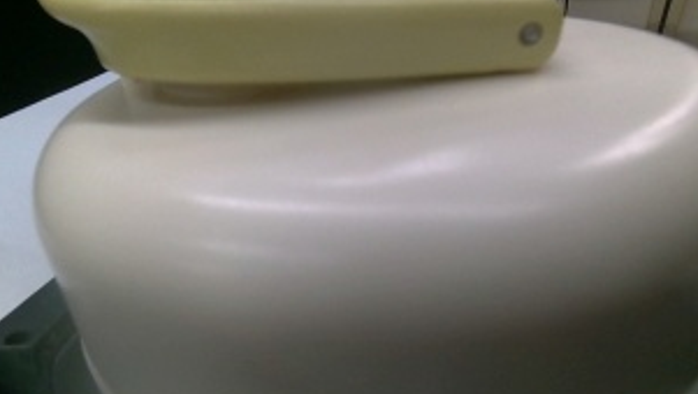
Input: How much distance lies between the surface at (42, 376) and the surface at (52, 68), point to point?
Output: About 86.4 cm, straight-line.
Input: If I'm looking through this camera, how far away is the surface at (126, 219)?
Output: Somewhere near 4.7 cm.
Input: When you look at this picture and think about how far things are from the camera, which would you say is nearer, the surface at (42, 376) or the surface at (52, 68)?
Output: The surface at (42, 376) is the nearer one.
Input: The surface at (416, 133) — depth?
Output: It's 5.2 cm away.
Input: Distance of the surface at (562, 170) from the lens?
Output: It's about 4.6 cm away.
